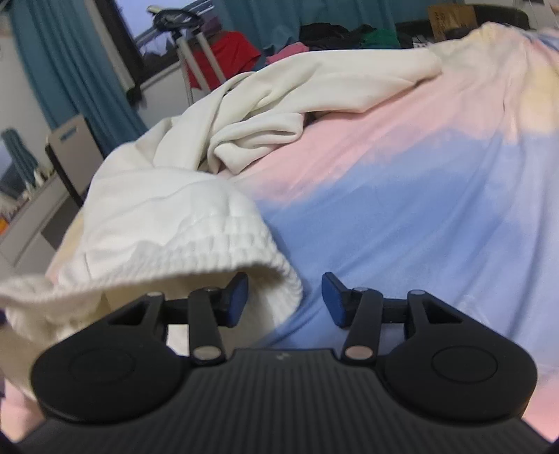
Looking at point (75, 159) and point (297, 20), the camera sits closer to point (75, 159).
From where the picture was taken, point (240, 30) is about 113.0 cm away.
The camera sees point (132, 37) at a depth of 120.0 cm.
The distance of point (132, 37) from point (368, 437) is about 204.9 cm.
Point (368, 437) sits 3.5 cm from the camera.
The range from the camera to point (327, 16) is 111.5 cm.
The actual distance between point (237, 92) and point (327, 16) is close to 131.1 cm.
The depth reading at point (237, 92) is 31.2 cm.
